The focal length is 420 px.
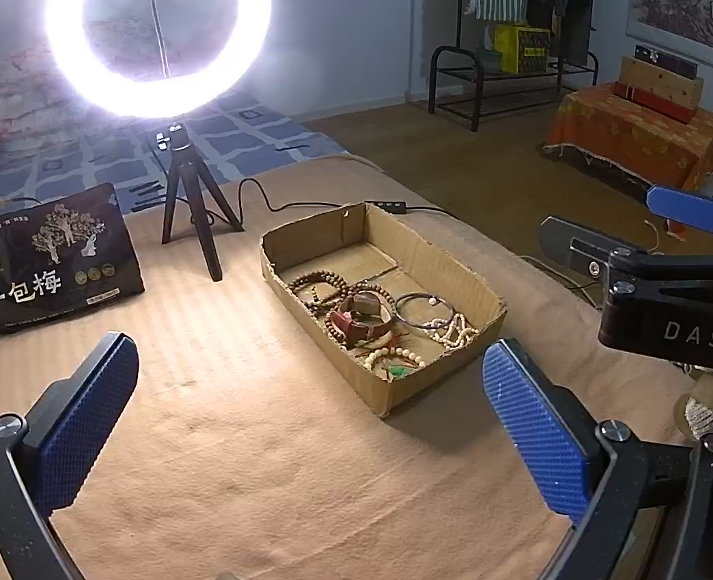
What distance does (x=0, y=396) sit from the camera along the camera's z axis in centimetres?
34.1

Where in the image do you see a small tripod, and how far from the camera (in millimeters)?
(199, 210), 509 millimeters

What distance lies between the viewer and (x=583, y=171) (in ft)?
5.219

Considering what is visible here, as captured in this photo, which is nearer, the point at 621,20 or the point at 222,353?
the point at 222,353

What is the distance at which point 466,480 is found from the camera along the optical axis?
33.9 cm

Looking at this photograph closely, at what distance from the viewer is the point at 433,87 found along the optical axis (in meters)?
2.004

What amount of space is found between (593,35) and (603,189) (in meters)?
1.986

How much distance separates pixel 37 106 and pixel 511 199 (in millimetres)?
1552

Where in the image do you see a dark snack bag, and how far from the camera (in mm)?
(53, 260), 420 mm

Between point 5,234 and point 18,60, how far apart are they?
32.12 inches

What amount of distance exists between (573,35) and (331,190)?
7.570ft

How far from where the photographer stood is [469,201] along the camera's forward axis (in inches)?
54.15

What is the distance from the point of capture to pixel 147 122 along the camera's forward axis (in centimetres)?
106.5

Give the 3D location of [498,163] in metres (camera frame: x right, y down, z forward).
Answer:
(0.598, -0.499, 1.617)

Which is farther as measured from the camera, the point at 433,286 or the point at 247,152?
the point at 247,152

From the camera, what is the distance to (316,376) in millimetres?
424

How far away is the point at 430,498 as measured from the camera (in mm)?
327

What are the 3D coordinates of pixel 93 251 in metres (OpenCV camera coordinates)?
(-0.321, -0.037, 0.442)

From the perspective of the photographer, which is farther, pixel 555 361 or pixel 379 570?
pixel 555 361

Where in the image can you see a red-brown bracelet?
[360,325]

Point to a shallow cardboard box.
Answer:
(470, 277)
